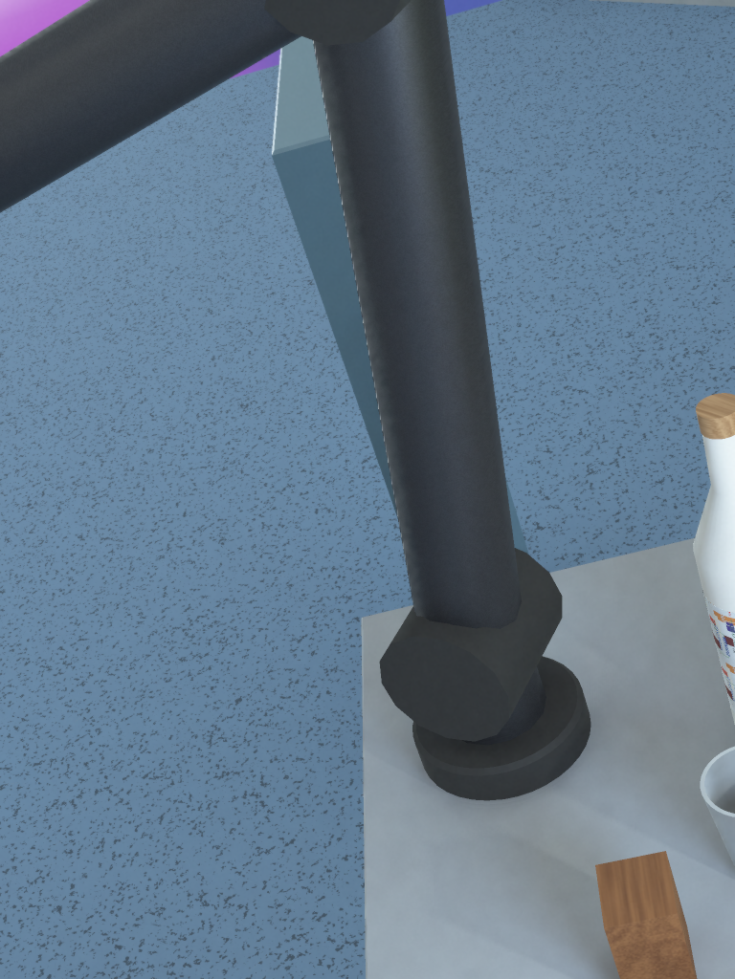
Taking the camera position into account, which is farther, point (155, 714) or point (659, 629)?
point (155, 714)

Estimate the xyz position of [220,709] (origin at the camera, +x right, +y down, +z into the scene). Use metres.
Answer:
(-0.250, 0.375, 3.062)

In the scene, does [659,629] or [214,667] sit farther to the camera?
[214,667]

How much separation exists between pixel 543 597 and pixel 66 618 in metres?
2.17

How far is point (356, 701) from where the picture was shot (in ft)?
9.77

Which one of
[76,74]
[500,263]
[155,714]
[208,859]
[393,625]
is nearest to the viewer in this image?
[76,74]

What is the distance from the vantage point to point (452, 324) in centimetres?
117.2

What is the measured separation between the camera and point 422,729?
1434 millimetres

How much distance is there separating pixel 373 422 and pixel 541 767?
3.190 feet

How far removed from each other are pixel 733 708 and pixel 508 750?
0.17 m

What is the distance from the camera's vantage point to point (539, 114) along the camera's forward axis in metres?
4.70

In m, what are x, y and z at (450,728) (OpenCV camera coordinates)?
(0.063, 0.182, 1.375)

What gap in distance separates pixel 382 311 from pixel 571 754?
420mm

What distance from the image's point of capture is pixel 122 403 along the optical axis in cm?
406.1

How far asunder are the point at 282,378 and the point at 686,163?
3.635 ft

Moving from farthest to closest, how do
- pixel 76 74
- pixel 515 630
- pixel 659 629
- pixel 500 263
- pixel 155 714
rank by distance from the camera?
pixel 500 263 > pixel 155 714 > pixel 659 629 > pixel 515 630 > pixel 76 74

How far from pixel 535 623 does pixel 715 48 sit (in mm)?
3667

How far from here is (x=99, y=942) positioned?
269.4 cm

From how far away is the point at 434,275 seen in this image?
3.760 feet

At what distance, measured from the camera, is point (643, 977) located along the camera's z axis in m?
1.19

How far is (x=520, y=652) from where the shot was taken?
134.5 cm

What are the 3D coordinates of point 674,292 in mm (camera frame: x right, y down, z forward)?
(640, -413, 3760)
